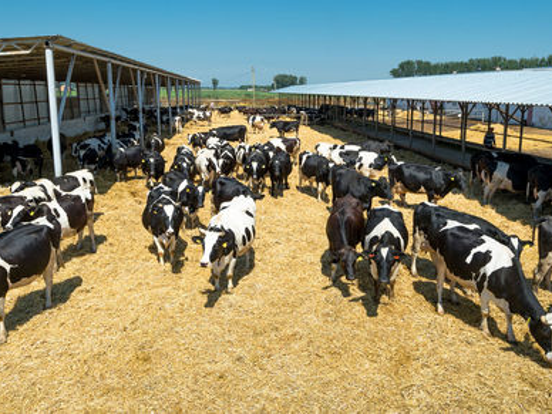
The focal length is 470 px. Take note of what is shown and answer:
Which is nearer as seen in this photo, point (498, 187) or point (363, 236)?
point (363, 236)

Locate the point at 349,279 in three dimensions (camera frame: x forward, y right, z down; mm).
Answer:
(8422, 1304, 1291)

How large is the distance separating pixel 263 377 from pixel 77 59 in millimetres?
15897

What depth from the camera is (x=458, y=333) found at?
7411mm

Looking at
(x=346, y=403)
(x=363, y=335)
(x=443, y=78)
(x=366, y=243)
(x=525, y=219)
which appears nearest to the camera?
(x=346, y=403)

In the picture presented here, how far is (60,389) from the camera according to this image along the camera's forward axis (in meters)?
6.14

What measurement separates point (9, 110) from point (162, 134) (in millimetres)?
11065

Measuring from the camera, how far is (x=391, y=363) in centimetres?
668

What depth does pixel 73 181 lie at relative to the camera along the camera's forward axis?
1330 cm

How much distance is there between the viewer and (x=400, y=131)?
36667 mm

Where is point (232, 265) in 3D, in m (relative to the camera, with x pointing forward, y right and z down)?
(8.93, -0.81, 1.10)

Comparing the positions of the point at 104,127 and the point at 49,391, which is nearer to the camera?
the point at 49,391

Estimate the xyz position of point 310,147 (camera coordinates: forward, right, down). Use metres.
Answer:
(28.84, 2.12, -3.63)

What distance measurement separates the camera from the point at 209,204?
601 inches

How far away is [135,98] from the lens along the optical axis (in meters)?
61.6

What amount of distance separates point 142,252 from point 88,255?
1.19 m

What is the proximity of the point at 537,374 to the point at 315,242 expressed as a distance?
241 inches

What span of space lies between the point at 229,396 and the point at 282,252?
529 cm

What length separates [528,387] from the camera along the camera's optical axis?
6101mm

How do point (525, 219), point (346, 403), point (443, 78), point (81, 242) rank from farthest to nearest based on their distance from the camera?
point (443, 78), point (525, 219), point (81, 242), point (346, 403)

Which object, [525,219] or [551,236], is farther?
[525,219]

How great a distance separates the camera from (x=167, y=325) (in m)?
7.76

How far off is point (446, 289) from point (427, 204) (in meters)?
1.69
